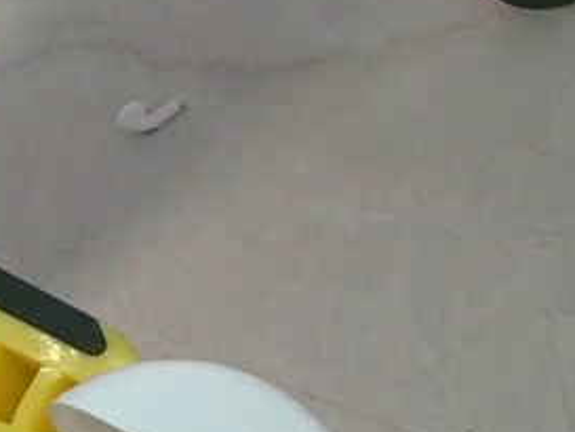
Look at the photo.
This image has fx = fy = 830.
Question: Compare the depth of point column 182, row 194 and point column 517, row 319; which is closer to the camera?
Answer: Point column 517, row 319

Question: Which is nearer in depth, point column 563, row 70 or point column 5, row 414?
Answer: Point column 5, row 414

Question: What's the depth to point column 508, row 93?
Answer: 35.7 cm

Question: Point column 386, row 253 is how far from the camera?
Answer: 34.7 cm

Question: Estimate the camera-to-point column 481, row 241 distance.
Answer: 33.8 cm

